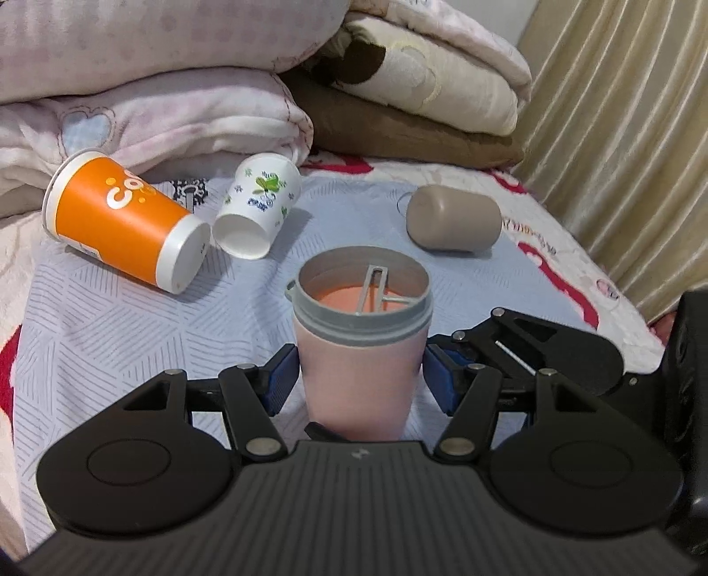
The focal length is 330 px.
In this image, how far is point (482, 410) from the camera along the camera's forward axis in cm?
7.3

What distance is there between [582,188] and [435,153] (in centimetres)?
68.2

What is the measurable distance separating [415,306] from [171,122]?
29.5 cm

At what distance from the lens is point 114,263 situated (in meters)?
0.19

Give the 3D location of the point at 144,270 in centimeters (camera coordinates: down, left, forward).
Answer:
(-0.2, 14.7, 19.3)

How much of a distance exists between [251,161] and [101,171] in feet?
0.45

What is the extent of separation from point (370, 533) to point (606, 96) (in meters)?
1.31

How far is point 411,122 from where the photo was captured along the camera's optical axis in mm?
568

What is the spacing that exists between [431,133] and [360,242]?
1.239 feet

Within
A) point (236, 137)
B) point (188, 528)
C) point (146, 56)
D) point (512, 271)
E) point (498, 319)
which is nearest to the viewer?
point (188, 528)

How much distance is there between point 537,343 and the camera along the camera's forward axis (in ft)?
0.48

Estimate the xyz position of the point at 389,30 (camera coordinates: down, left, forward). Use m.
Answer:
(-0.385, -0.050, 0.418)

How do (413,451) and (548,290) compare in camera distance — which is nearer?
(413,451)

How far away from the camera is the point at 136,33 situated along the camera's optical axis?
0.583 ft

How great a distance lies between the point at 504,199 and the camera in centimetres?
69.0

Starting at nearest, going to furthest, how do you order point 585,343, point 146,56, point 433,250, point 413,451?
point 413,451 < point 585,343 < point 146,56 < point 433,250

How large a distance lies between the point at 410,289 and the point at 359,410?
0.06m

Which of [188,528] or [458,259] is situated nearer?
[188,528]

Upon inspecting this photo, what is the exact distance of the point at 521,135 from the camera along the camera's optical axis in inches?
44.27

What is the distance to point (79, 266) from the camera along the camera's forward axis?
0.658 ft

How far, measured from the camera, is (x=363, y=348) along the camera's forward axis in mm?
117

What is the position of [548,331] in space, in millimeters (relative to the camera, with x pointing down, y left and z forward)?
(31, -102, 153)

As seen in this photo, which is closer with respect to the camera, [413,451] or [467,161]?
[413,451]
